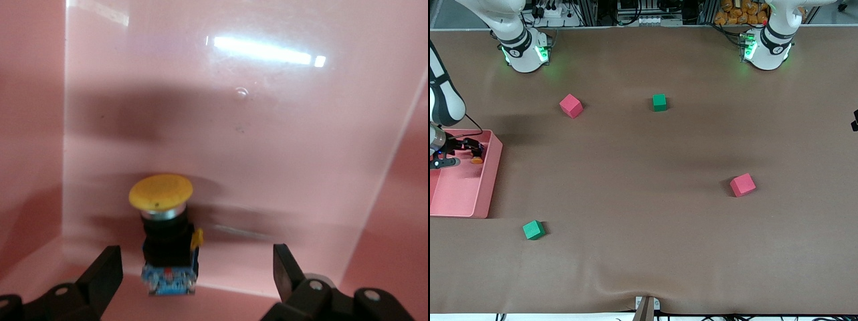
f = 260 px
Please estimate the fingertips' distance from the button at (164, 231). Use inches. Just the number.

1.1

